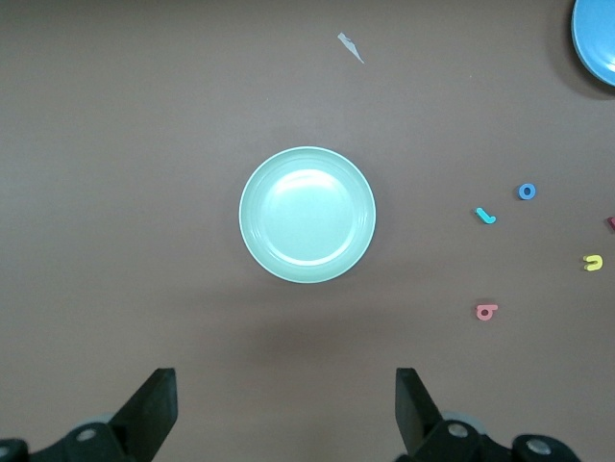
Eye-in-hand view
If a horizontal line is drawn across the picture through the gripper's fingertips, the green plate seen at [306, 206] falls above it.
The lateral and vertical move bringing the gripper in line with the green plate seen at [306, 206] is 0 centimeters to the right and 7 centimeters up.
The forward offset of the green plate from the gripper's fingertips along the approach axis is 40 centimeters.
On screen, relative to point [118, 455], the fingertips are higher.
